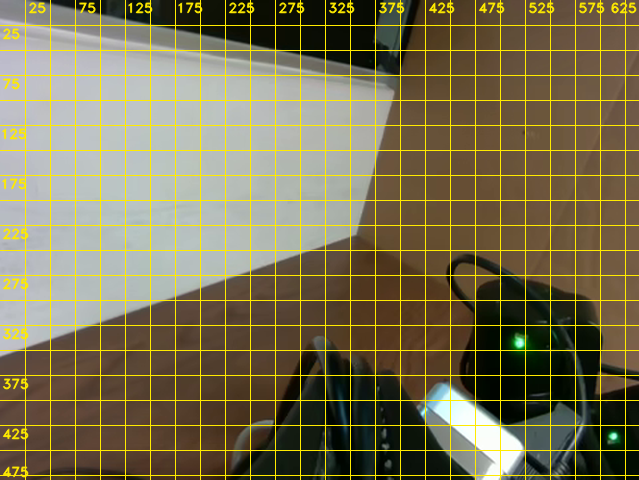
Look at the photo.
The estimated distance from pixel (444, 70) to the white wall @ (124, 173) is 63.0 centimetres.
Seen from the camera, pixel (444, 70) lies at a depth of 84.9 centimetres.
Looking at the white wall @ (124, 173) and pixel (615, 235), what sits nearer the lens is the white wall @ (124, 173).
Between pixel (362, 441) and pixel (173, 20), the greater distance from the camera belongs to pixel (173, 20).
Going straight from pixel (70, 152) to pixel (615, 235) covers 82.4 centimetres.
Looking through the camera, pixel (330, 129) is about 81.7 centimetres away.
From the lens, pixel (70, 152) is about 48.3 centimetres away.
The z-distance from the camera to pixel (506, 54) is 77.0 centimetres.
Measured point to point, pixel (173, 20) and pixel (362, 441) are 63.5 centimetres apart.
